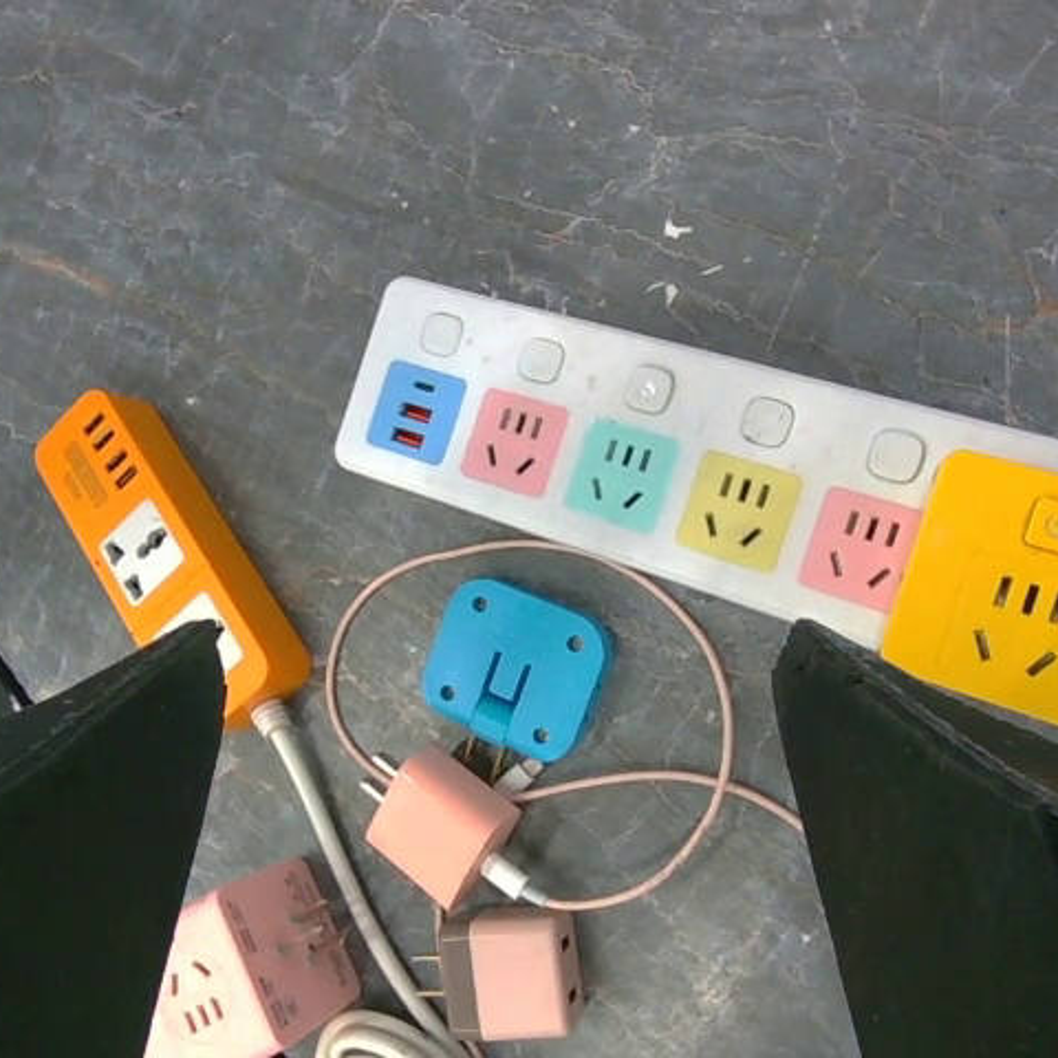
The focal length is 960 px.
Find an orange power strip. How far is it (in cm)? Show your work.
Pixel: (159, 545)
Endpoints: (111, 594), (225, 523)
Size in the image = sqrt((225 - 111)^2 + (594 - 523)^2) = 134 px
Actual size: about 5.6 cm
Distance = focal length * actual size / size in the image = 960 * 5.6 / 134 = 40.1 cm
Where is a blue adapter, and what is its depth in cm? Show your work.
Pixel: (516, 666)
Endpoints: (436, 639), (595, 699)
Size in the image = sqrt((595 - 436)^2 + (699 - 639)^2) = 170 px
Actual size: about 6.5 cm
Distance = focal length * actual size / size in the image = 960 * 6.5 / 170 = 36.7 cm
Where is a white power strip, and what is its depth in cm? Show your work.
Pixel: (679, 406)
Endpoints: (768, 612), (836, 386)
Size in the image = sqrt((836 - 768)^2 + (612 - 386)^2) = 236 px
Actual size: about 7.7 cm
Distance = focal length * actual size / size in the image = 960 * 7.7 / 236 = 31.3 cm
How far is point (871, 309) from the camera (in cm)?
33.7
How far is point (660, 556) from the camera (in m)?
0.32
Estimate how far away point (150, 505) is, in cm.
40.0
